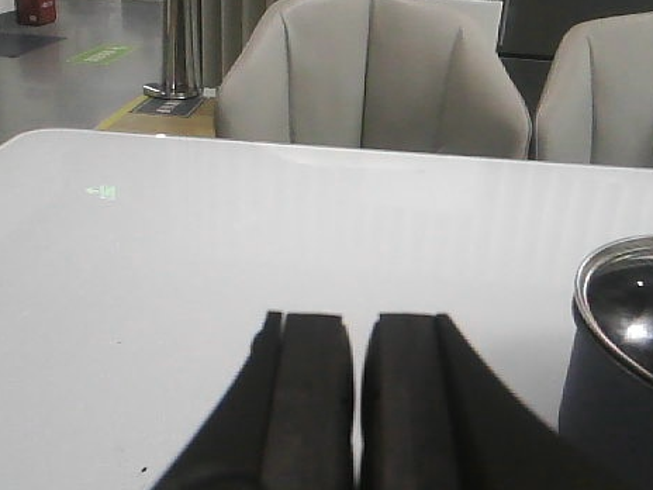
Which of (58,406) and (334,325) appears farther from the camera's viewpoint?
(58,406)

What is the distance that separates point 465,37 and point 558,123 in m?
0.20

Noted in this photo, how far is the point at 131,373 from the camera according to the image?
1.422 ft

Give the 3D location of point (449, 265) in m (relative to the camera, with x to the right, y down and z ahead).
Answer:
(0.106, 0.018, 0.590)

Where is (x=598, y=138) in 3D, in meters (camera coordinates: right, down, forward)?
(0.448, -0.175, 1.113)

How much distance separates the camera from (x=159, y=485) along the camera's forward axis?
7.5cm

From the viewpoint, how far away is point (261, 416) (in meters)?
0.09

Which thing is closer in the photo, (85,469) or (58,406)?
(85,469)

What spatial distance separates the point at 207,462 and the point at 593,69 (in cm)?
115.6

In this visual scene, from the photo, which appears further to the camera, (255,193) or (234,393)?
(255,193)

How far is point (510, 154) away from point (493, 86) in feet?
0.36

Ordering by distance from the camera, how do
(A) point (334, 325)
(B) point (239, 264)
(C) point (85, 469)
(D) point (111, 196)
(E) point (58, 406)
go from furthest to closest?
(D) point (111, 196), (B) point (239, 264), (E) point (58, 406), (C) point (85, 469), (A) point (334, 325)

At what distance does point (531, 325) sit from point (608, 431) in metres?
0.18

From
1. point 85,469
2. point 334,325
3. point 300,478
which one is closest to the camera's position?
point 300,478

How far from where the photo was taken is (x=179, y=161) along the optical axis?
78.7cm

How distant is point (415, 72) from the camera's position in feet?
3.62

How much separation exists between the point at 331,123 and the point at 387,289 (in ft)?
2.05

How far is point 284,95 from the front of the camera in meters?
1.08

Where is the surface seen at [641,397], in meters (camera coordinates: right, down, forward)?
(0.138, 0.067, 0.305)

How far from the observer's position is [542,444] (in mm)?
78

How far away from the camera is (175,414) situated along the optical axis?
0.40 metres

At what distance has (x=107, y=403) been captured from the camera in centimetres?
40.8

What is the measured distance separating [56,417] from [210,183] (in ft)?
1.21
